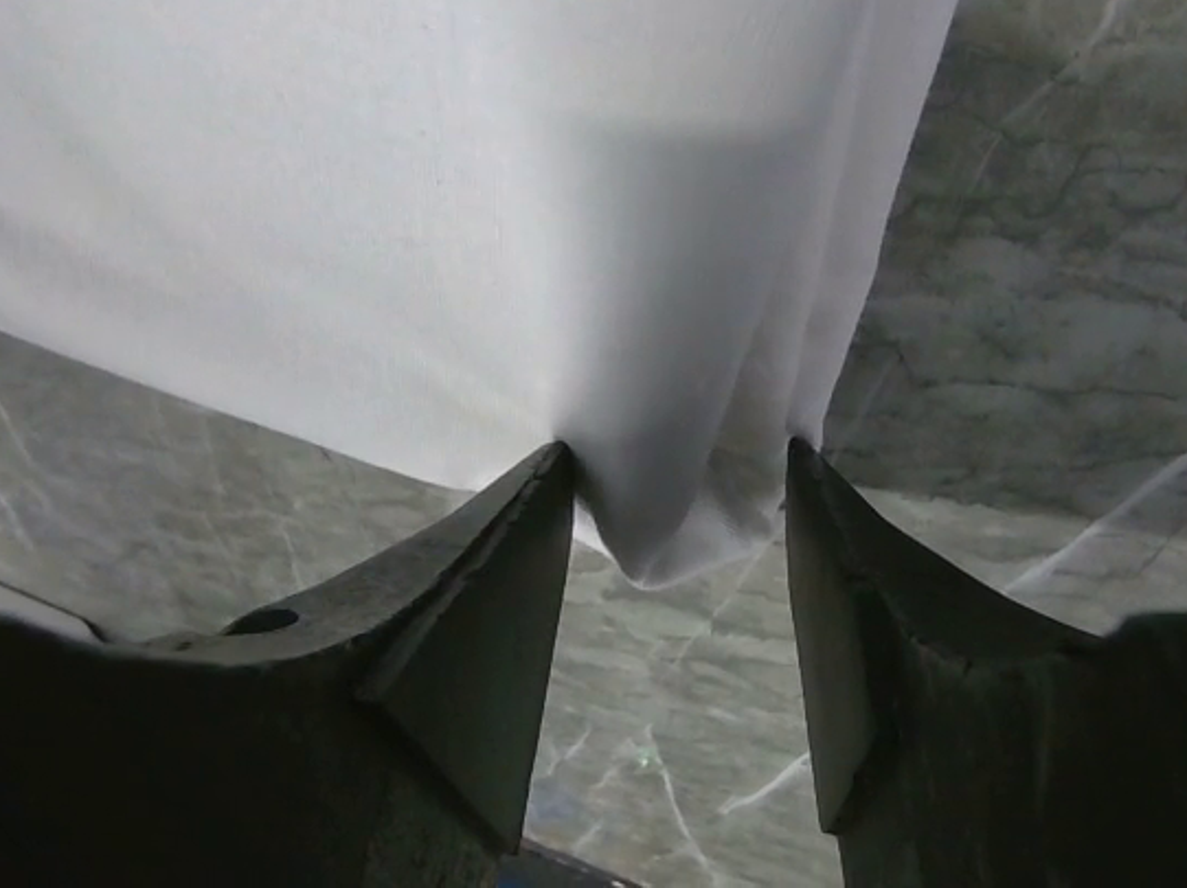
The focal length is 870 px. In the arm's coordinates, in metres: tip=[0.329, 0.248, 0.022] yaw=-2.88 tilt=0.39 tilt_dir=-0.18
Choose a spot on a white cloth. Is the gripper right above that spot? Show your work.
White cloth: pixel (431, 154)
Spot straight below the gripper: (681, 456)
Offset right in the picture ≈ -0.042 m
Offset up in the picture ≈ 0.048 m
Picture right, in the arm's axes = (cos(yaw), sin(yaw)) = (cos(-2.88), sin(-2.88)) = (-0.966, -0.259)
Picture up, in the arm's axes = (-sin(yaw), cos(yaw)) = (0.259, -0.966)
Move = offset right * picture right + offset up * picture up = -0.042 * (-0.966, -0.259) + 0.048 * (0.259, -0.966) = (0.053, -0.035) m
Target = tip + move = (0.329, 0.248) + (0.053, -0.035) = (0.382, 0.213) m
Distance to move = sqrt(0.053^2 + (-0.035)^2) = 0.064 m
Lined up (within 0.02 m)? 0.064 >= 0.02, so no
